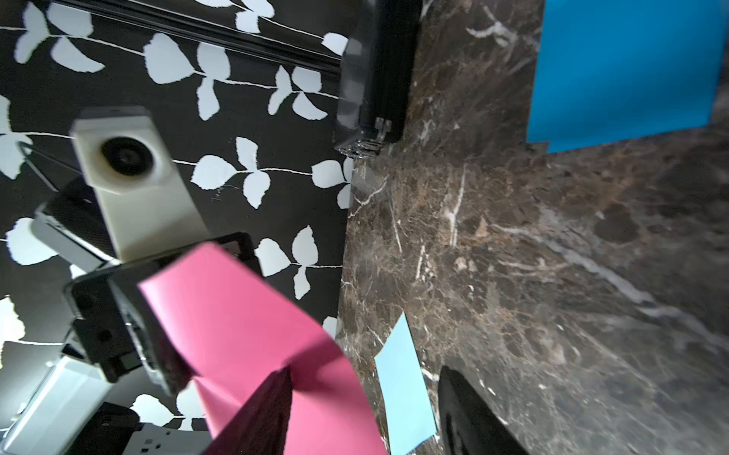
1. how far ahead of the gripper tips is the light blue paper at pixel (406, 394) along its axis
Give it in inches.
About 4.9 inches, forward only.
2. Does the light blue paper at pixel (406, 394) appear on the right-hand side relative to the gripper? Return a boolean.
true
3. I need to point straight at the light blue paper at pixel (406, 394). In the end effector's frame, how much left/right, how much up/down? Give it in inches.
Go 2.0 inches to the right and 7.9 inches down.
